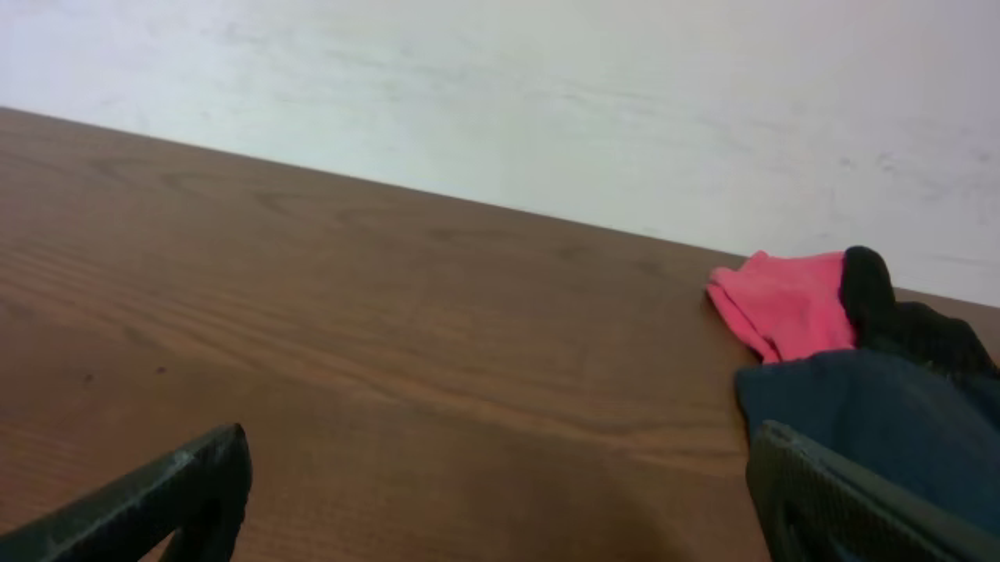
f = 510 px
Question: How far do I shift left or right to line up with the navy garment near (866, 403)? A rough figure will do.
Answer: right by 24 centimeters

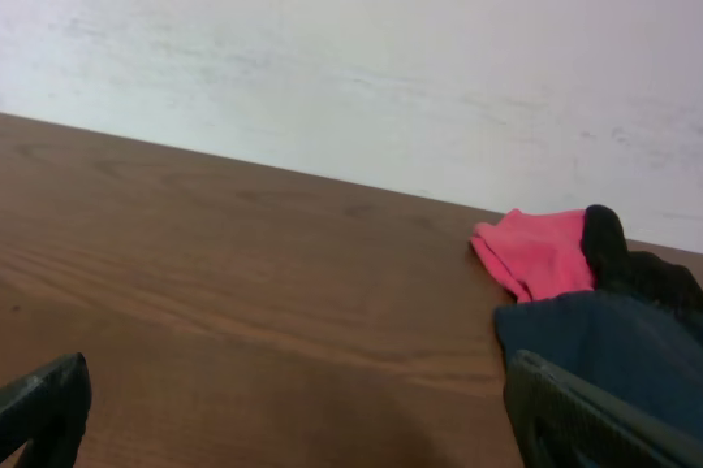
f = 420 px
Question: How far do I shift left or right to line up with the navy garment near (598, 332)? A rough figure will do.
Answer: right by 23 centimeters

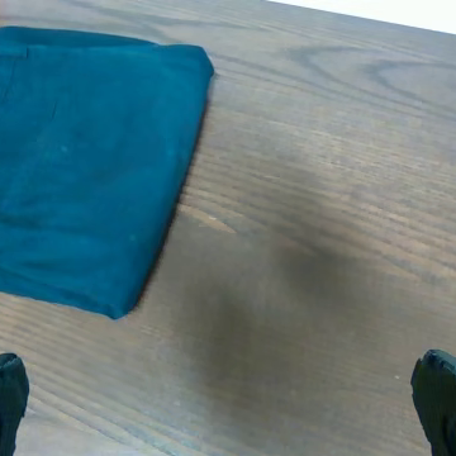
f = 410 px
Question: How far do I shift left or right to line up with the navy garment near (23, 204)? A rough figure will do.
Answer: left by 16 centimeters

